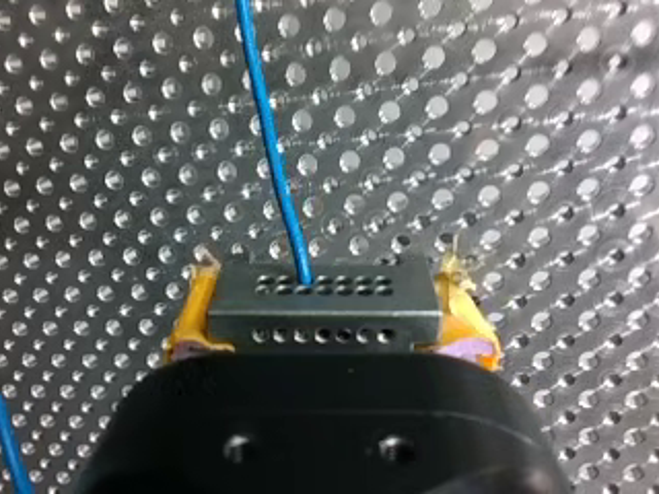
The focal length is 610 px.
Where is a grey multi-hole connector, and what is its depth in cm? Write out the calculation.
Location: (367, 309)
Edge pixels: (211, 305), (437, 305)
Span in pixels = 437 − 211 = 226 px
Physical span ≈ 4.5 cm
Distance = focal length × physical span / span in pixels = 610 × 4.5 / 226 = 12.1 cm
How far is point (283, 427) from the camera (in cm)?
7.6
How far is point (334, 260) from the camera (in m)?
0.29
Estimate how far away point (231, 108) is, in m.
0.28
